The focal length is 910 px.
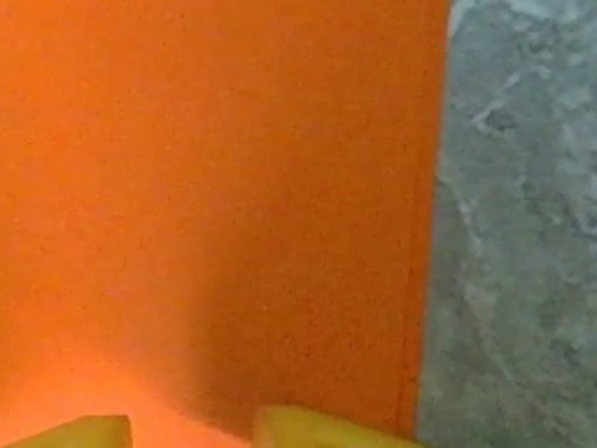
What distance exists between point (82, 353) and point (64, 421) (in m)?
0.012

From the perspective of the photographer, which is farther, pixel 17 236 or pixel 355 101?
pixel 17 236

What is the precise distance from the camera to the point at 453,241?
0.243ft

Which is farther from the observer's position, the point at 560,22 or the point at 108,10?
the point at 108,10

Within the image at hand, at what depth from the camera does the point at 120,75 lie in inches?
3.33

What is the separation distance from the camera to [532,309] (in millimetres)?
72

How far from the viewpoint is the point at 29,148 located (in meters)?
0.095

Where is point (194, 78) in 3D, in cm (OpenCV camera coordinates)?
(-0.9, -1.3, 8.1)

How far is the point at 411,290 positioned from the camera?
0.078m

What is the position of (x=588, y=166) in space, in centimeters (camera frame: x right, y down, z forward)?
(2.0, -0.4, 6.5)

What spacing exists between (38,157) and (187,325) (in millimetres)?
24

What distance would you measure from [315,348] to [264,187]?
16 millimetres

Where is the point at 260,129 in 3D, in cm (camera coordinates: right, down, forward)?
(-0.3, -0.8, 7.9)

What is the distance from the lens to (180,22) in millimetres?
79

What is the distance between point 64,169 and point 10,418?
3.9 centimetres

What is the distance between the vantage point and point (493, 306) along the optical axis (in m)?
0.074

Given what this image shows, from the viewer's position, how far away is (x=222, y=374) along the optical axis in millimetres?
94

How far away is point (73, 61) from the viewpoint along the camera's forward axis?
87 mm

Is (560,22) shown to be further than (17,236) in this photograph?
No
